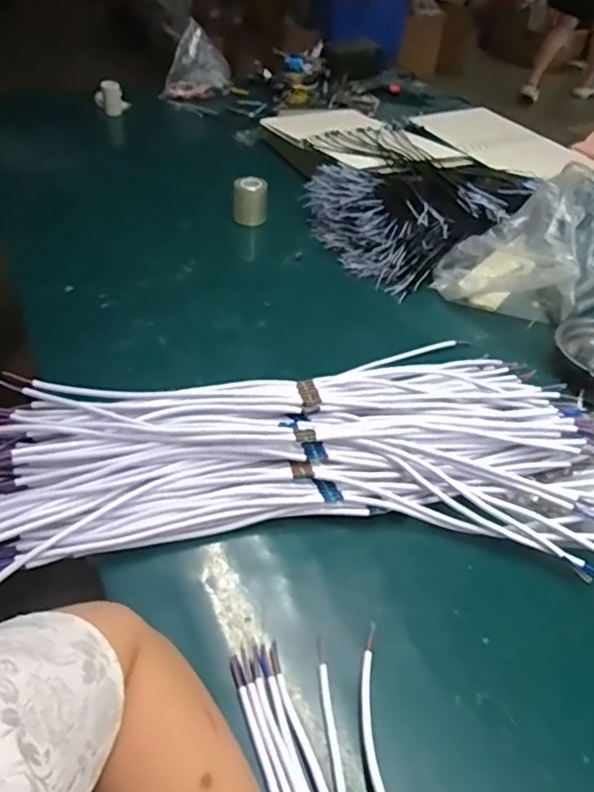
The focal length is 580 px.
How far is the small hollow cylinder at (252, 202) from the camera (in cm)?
101.1
